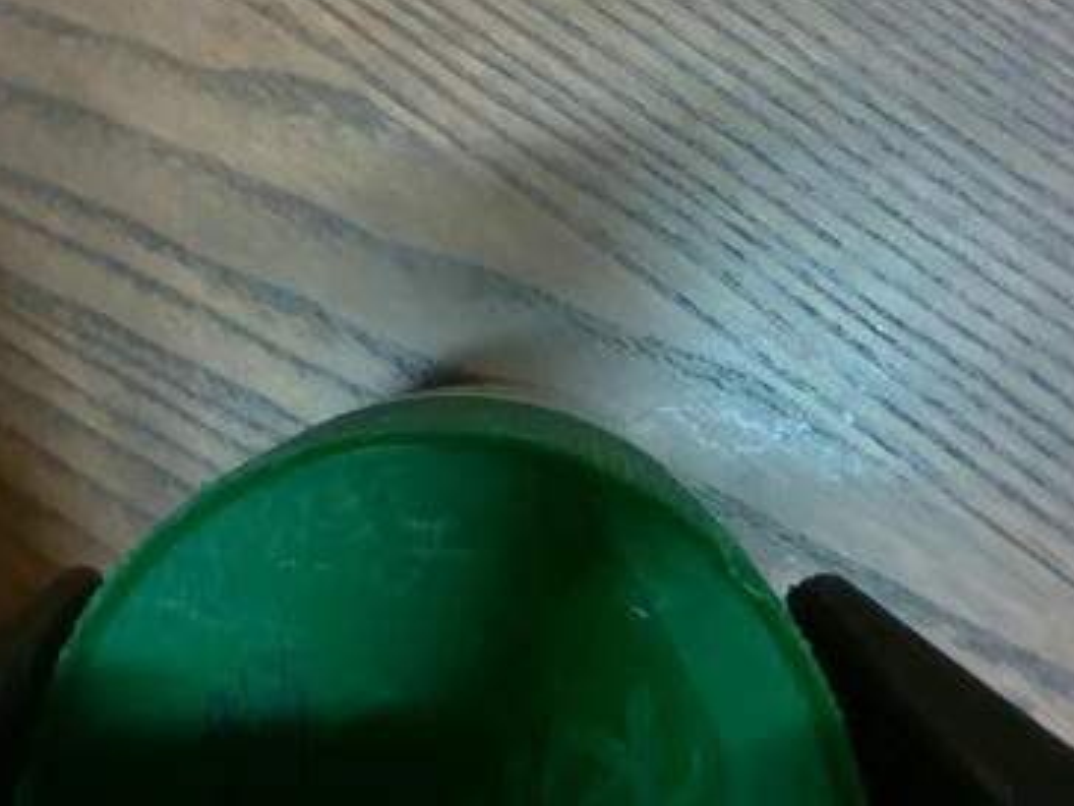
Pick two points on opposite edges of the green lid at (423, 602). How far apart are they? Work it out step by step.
Actual size ≈ 5.2 cm
Edges: (92, 602), (777, 602)
Apparent size = 777 - 92 = 685 px
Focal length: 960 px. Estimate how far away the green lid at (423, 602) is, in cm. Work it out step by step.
Depth = focal length × actual size / apparent size = 960 × 5.2 / 685 = 7.3 cm
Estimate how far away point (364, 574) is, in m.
0.07
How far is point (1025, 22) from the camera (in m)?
0.16
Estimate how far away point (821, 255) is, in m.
0.16
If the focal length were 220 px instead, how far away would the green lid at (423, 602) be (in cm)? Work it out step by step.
Depth = focal length × actual size / apparent size = 220 × 5.2 / 685 = 1.7 cm
